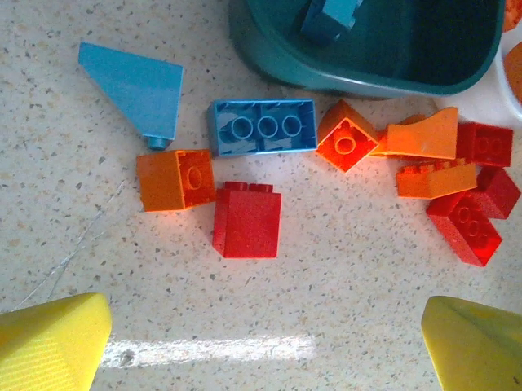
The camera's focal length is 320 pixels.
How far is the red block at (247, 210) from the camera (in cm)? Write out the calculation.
True size ≈ 4.5 cm
Edges: (244, 258), (250, 183)
Size in the image = √((250 - 244)² + (258 - 183)²) = 75 px
Distance from the camera = focal length × true size / size in the image = 320 × 4.5 / 75 = 19.2 cm
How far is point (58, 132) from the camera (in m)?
0.17
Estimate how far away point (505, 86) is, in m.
0.20
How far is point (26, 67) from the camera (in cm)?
16.5
